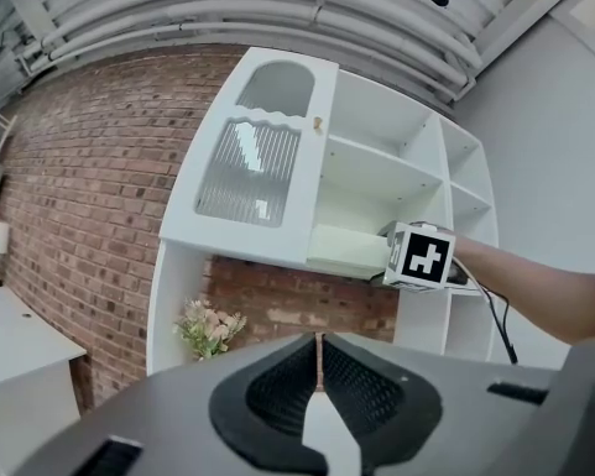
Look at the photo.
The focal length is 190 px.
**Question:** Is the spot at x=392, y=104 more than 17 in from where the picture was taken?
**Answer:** yes

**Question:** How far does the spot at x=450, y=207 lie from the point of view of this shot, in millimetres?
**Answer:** 450 mm

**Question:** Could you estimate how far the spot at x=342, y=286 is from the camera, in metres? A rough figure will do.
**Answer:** 0.68 m

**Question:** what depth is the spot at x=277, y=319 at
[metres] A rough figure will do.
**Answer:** 0.63 m

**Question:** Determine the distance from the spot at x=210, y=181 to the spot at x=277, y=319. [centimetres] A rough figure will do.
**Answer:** 50 cm

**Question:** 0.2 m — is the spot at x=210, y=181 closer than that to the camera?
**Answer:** no

